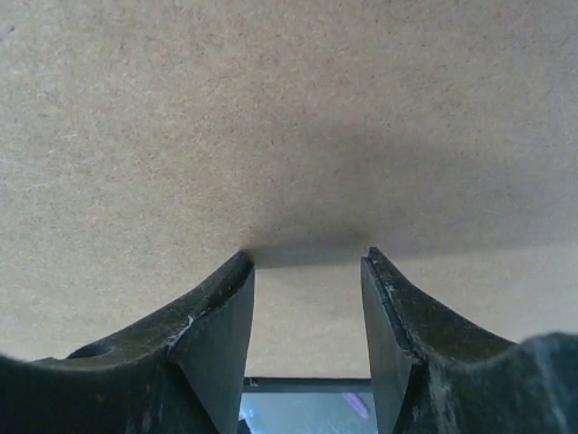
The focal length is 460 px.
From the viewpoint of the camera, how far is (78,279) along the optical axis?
0.158 meters

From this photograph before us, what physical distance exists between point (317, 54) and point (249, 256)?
0.080m

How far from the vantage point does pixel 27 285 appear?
0.158m

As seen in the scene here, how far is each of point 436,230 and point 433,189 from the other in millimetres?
22

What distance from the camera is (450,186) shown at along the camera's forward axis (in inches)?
4.97

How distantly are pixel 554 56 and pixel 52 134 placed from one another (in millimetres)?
107

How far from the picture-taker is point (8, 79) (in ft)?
0.291

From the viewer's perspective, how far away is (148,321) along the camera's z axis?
0.091 m

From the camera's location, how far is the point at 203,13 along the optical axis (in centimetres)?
7.8

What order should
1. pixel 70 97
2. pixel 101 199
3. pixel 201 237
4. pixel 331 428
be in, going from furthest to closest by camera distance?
pixel 331 428 > pixel 201 237 > pixel 101 199 > pixel 70 97

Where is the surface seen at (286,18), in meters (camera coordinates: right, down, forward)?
(0.000, -0.035, 0.080)

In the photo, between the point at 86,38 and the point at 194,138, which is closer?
the point at 86,38

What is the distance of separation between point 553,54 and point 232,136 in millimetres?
70

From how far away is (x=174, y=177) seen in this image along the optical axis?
116 millimetres

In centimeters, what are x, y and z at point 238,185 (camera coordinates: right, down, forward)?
(-1.3, -0.8, 12.0)

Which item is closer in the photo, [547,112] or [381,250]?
[547,112]

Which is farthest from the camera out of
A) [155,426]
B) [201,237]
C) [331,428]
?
[331,428]

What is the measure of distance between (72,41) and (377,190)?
0.261 ft

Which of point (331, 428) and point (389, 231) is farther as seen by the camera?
point (331, 428)

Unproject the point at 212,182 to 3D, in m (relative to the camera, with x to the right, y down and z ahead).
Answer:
(-0.019, -0.009, 0.118)

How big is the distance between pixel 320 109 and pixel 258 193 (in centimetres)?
3.4

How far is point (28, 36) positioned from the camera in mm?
80

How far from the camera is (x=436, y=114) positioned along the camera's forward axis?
0.102 m
